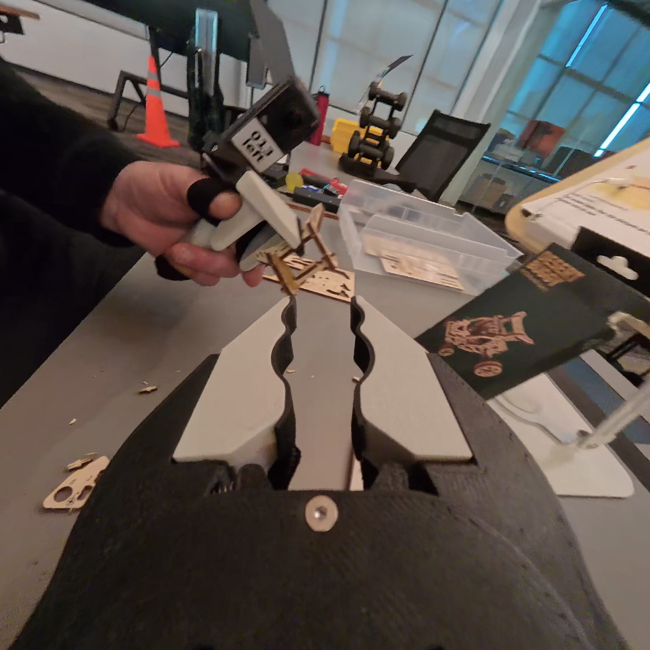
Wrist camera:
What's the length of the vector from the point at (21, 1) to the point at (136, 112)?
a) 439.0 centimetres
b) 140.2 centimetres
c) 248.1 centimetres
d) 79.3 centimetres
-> b
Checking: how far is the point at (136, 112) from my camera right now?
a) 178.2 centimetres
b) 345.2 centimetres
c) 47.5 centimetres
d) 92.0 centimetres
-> b
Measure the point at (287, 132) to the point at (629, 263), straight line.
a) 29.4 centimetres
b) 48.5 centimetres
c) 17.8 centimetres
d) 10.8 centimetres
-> a
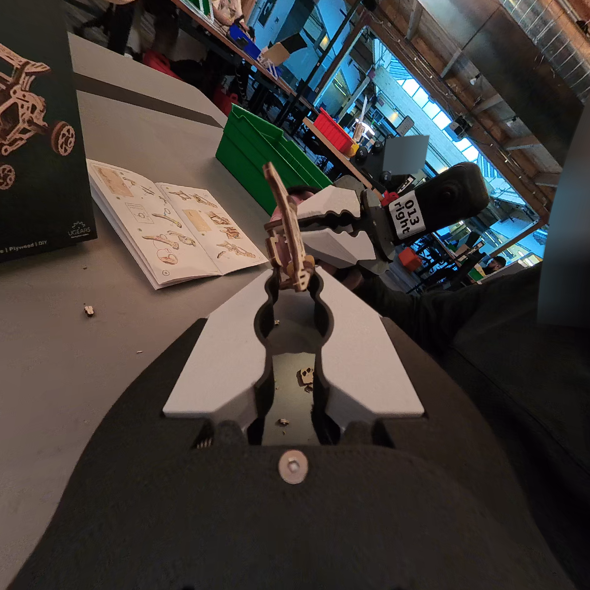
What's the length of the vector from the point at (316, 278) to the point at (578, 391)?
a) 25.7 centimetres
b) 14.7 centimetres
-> a
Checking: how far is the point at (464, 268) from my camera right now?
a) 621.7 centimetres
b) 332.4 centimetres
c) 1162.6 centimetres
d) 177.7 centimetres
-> b
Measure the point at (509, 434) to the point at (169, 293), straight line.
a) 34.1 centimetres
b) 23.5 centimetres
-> a
